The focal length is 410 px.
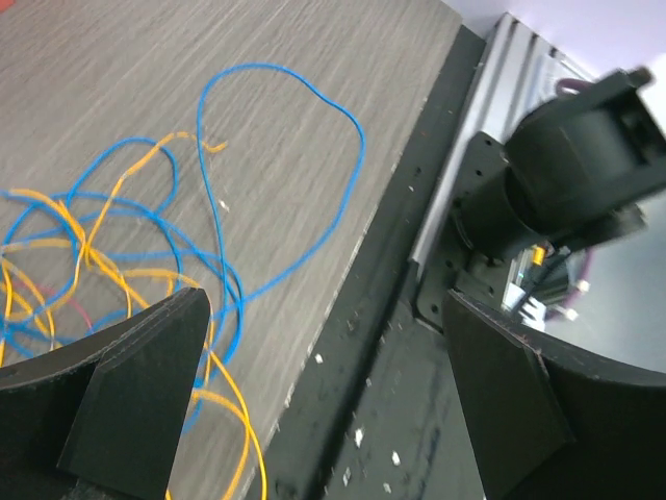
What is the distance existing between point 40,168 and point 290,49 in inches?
8.31

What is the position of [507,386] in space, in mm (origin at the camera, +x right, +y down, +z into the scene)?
(41, 32, 97)

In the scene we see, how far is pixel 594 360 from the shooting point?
0.270 ft

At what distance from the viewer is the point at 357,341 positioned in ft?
0.935

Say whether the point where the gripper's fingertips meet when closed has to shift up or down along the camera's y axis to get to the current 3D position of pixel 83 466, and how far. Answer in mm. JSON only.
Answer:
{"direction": "down", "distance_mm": 21}

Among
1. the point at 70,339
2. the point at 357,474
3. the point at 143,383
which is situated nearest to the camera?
the point at 143,383

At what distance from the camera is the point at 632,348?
376 mm

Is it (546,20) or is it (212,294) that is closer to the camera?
(212,294)

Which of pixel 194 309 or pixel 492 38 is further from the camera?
pixel 492 38

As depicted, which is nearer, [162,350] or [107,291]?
[162,350]

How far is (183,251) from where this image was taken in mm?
254

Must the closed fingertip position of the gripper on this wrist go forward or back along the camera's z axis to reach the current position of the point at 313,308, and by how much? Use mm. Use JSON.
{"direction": "forward", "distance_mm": 123}

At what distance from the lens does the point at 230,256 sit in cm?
26.4

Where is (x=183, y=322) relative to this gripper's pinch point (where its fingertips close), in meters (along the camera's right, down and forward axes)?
(-0.043, 0.003, -0.024)

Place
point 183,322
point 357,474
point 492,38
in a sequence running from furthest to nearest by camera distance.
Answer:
point 492,38
point 357,474
point 183,322

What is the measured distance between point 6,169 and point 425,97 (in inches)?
12.91

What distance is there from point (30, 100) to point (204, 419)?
22.3 centimetres

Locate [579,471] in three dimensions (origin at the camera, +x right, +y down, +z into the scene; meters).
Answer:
(0.043, 0.039, 0.071)

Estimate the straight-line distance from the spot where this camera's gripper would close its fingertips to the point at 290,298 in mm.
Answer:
123

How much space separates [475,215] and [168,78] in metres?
0.247

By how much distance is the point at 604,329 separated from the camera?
374 mm

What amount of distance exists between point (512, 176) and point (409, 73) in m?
0.168

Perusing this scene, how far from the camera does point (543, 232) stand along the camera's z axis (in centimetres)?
27.3

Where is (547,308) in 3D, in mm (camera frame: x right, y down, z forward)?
(185, 49, 351)

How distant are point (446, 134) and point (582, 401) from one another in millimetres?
367

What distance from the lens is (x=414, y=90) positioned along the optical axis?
382 millimetres

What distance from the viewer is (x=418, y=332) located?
0.293 meters
